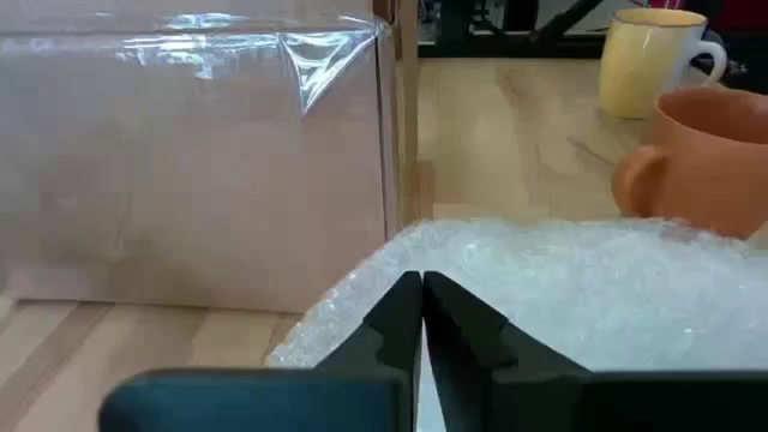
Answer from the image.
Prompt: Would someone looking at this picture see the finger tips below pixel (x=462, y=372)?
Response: No.

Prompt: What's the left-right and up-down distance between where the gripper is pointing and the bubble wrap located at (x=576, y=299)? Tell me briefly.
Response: 0.09 m right and 0.05 m down, then it's aligned.

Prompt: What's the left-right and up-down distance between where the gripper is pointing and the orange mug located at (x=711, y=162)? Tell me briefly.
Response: 0.18 m right and 0.01 m up, then it's aligned.

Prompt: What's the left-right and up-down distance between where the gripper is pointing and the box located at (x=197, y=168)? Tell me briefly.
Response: 0.11 m left and 0.01 m up, then it's aligned.

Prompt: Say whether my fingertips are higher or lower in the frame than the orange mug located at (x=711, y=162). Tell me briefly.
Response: In the frame, the fingertips appear lower than the orange mug located at (x=711, y=162).

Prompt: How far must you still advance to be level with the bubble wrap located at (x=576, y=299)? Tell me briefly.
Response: About 0.08 m, forward only.

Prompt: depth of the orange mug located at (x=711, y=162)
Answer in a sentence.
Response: It's about 0.23 m away.

